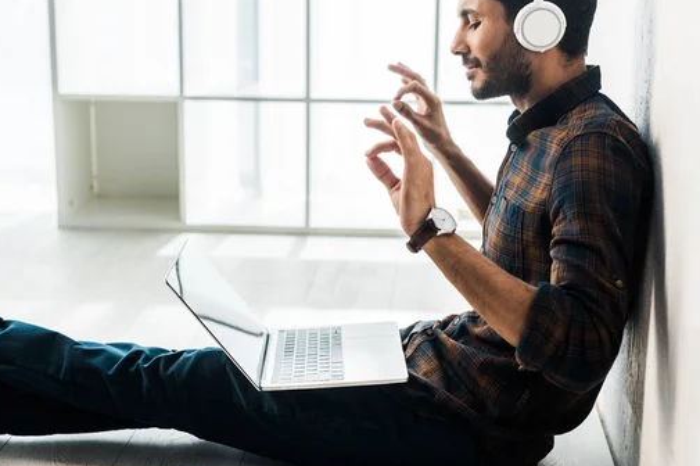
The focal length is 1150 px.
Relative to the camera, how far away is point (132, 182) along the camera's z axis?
194 inches

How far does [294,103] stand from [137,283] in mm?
1125

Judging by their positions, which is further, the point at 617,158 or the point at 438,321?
the point at 438,321

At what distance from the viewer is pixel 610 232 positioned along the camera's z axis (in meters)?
1.65

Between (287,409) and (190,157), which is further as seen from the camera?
(190,157)

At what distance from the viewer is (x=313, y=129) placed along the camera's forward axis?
4405mm

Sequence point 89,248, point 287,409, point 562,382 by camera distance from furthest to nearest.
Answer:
point 89,248 > point 287,409 > point 562,382

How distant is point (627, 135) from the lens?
1.80 meters

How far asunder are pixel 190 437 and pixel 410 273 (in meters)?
1.62

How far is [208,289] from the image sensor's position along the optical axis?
219 centimetres

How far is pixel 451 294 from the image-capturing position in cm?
351

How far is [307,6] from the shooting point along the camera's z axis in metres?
4.28

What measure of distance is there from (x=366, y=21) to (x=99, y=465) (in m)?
2.52

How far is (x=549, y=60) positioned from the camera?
1.91 meters

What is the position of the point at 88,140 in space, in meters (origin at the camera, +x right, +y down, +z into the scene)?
(-1.10, -0.39, 4.82)

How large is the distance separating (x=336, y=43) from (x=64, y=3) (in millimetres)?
1043

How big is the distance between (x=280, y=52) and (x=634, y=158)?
108 inches

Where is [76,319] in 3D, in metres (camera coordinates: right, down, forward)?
(-0.75, 0.24, 3.15)

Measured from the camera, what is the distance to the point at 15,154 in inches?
205

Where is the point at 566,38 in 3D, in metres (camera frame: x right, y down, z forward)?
(0.36, -0.32, 1.90)

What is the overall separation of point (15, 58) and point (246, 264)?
1839mm

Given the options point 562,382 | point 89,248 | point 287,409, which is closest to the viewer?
point 562,382

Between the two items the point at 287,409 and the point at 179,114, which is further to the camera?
the point at 179,114
